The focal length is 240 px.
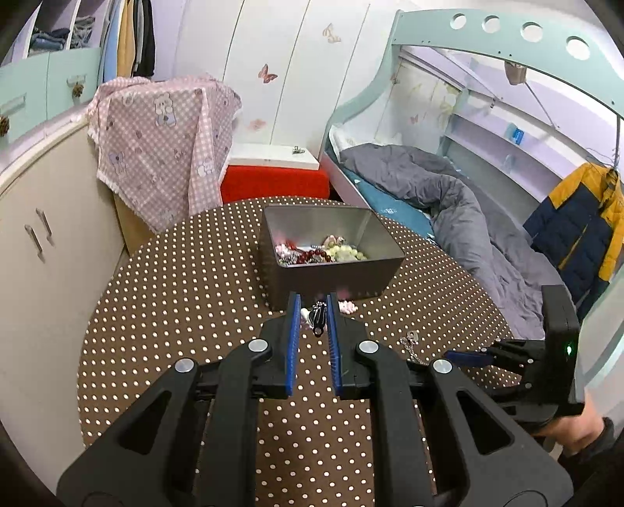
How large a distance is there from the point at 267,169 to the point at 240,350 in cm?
135.4

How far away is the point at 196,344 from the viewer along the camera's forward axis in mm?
182

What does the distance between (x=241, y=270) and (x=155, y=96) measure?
30.92 inches

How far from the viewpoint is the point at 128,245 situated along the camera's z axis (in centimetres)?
94.0

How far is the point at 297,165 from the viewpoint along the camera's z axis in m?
1.409

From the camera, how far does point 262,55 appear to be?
113.5 centimetres

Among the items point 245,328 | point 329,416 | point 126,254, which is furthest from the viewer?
point 126,254

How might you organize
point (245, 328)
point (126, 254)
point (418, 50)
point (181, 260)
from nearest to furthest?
point (245, 328) → point (181, 260) → point (126, 254) → point (418, 50)

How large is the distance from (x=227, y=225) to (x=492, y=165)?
6.218 ft

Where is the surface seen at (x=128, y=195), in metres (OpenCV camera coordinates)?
(-0.756, -0.188, 0.759)

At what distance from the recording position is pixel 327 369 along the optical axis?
19.7 cm

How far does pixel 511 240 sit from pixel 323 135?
1399mm

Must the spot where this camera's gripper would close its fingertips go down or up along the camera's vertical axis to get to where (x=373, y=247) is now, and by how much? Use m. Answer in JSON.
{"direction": "up", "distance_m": 0.027}

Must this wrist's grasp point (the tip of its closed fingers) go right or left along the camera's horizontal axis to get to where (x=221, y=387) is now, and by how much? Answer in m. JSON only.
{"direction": "left", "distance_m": 0.026}

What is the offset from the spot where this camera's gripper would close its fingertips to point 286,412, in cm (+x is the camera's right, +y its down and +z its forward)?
(-2.1, 10.3, 2.7)

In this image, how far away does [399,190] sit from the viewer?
1.205m

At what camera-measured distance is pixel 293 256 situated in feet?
0.963

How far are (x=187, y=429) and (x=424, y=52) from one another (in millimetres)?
2096

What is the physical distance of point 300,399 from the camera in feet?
0.554

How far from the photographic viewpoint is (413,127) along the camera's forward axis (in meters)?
1.734

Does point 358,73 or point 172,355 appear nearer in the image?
point 172,355

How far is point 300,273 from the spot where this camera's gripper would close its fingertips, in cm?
7.6

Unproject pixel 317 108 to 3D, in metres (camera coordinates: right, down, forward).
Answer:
(0.029, -0.914, 1.482)

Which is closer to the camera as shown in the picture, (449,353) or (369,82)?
(449,353)

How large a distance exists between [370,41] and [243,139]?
1.140 m

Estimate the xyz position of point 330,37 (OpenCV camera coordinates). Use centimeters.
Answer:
(11.3, -131.8, 114.4)
